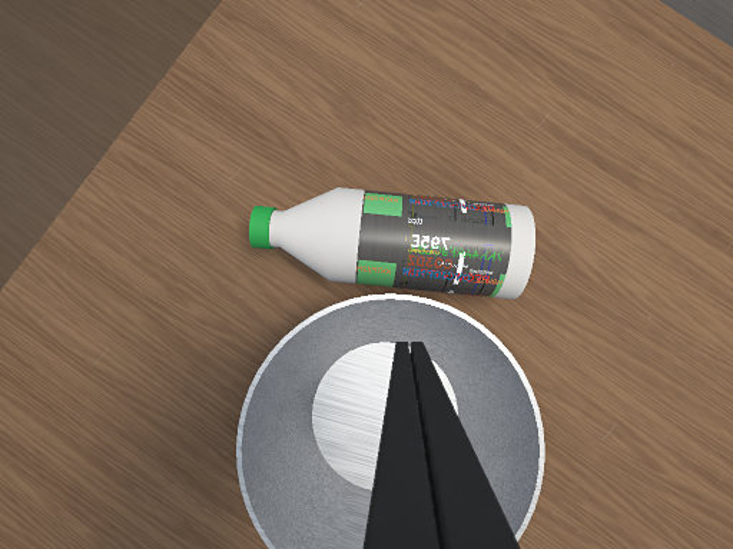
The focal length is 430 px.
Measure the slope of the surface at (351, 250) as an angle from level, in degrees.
approx. 25 deg
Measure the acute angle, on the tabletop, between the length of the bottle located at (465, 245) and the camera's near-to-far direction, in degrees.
approx. 86 deg
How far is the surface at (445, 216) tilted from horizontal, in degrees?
approx. 26 deg
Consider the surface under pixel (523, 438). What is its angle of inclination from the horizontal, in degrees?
approx. 73 deg
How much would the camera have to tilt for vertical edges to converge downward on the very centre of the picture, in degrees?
approx. 4 deg
